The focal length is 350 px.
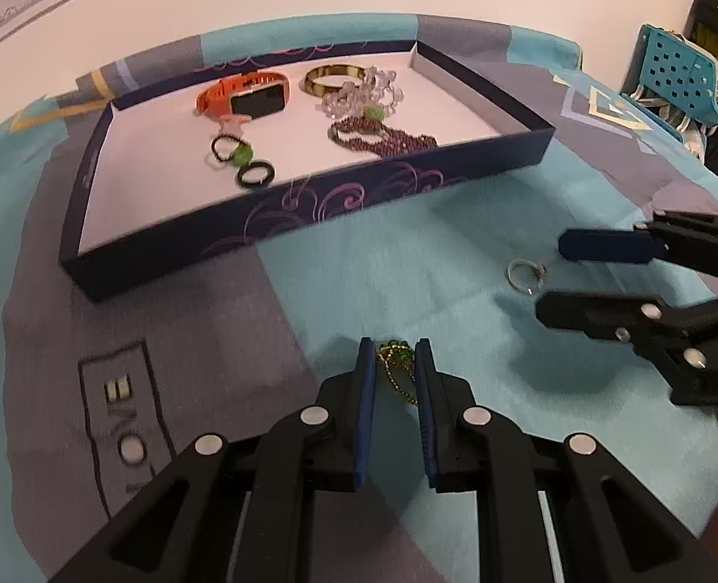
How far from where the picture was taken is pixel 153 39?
0.768 ft

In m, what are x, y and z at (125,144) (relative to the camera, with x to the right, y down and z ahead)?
(-0.184, -0.107, 0.204)

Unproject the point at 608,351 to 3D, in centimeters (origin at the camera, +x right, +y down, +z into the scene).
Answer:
(11.8, 3.2, 13.3)

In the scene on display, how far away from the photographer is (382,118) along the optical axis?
0.220m

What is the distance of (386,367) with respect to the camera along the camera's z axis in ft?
0.421

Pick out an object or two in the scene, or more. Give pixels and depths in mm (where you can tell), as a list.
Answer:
- gold bangle (335, 78)
- teal perforated chair (672, 69)
- silver ring (526, 278)
- green pendant (397, 359): 130 mm
- orange watch (248, 98): 204 mm
- maroon bead strand (385, 140)

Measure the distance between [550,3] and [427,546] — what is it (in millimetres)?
672

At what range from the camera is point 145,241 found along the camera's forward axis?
0.125 meters

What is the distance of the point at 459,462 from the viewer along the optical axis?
69mm

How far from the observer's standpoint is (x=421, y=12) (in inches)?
12.76

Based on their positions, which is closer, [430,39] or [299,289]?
[299,289]

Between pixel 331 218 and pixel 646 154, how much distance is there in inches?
13.57

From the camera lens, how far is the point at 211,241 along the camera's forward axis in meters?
0.144

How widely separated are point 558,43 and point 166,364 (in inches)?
26.49

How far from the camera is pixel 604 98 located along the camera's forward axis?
32.9 centimetres

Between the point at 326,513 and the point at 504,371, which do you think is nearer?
the point at 326,513

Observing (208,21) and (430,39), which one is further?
(430,39)

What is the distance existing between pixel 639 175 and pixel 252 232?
318 millimetres
